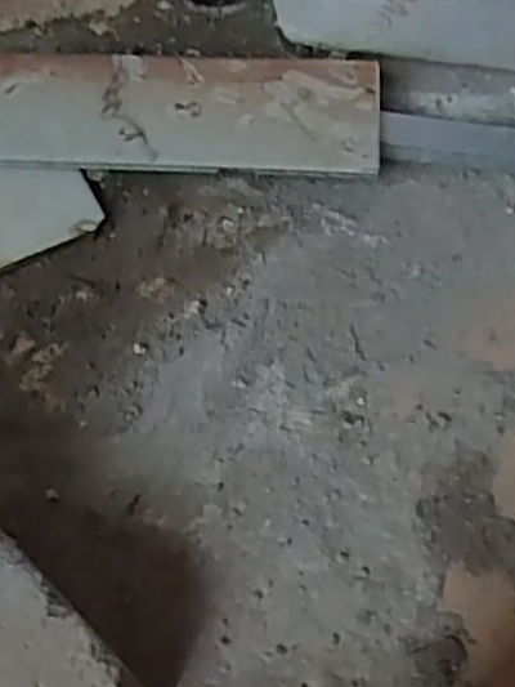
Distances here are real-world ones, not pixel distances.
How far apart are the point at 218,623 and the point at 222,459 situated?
8.8 centimetres

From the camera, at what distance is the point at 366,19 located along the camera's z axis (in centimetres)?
58.9

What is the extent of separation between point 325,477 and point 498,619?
0.369 feet

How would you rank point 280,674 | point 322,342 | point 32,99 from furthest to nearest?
point 32,99, point 322,342, point 280,674

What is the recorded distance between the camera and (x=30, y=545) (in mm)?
457

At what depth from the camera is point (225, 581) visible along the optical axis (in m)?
0.448

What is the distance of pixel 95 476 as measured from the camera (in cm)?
47.8

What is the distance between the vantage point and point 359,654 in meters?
0.433

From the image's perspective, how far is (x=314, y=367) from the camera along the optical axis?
1.685 feet

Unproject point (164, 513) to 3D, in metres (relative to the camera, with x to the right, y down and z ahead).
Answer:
(-0.051, 0.092, 0.467)

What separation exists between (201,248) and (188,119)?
0.090 meters

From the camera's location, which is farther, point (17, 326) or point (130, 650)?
point (17, 326)

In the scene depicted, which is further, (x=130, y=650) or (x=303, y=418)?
(x=303, y=418)

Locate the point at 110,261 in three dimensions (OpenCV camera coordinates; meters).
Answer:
(-0.094, -0.052, 0.554)

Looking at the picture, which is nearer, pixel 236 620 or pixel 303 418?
pixel 236 620

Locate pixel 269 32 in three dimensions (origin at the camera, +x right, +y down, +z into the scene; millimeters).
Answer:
(8, -227, 650)

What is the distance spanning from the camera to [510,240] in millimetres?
554

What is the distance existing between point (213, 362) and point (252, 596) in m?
0.137

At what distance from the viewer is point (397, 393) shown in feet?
1.652

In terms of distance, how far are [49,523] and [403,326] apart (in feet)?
0.769

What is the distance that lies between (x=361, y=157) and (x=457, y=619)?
11.27 inches

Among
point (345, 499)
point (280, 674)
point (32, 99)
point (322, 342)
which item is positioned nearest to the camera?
point (280, 674)

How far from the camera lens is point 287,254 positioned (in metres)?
0.546
